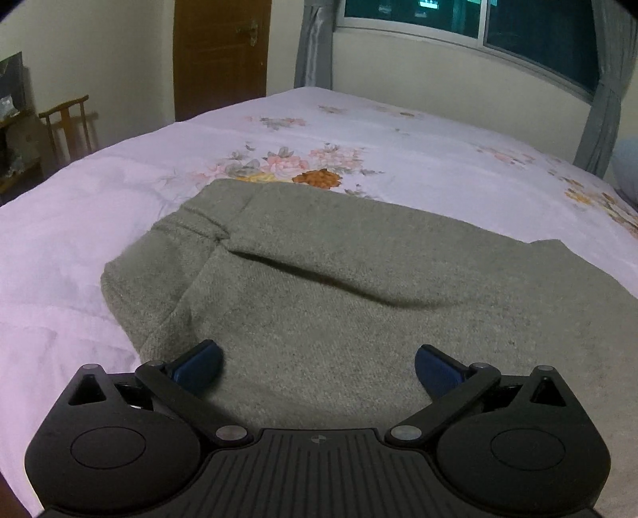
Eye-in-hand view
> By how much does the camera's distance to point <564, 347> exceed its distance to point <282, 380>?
2.1 cm.
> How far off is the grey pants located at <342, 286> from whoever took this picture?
17.3 cm or so.
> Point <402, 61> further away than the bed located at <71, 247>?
yes
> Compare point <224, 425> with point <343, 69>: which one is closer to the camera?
Point <224, 425> sits closer.
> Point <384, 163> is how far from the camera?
Maybe 40.5 cm.
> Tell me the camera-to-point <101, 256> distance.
18.9 cm from the camera.
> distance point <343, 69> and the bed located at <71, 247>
They're about 171.0 cm apart.
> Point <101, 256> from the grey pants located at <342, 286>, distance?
Roughly 18.7 cm.
